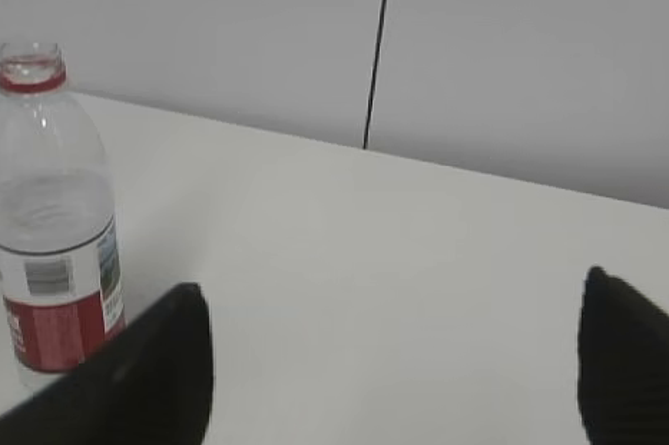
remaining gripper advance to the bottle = 8.6 inches
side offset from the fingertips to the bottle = 6.6 inches left
